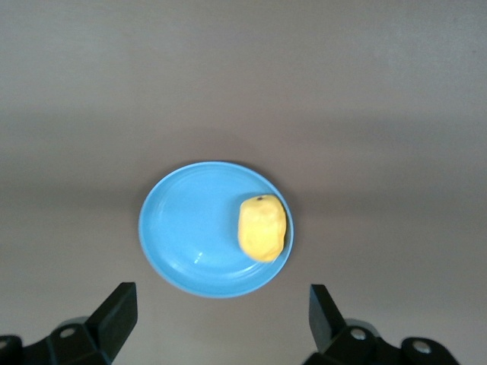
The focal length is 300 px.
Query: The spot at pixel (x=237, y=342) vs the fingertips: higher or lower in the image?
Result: Lower
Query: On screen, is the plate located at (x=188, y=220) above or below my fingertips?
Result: Above
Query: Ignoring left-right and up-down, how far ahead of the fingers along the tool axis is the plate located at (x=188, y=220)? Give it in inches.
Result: ~9.2 inches
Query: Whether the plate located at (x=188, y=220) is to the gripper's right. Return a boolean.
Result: False
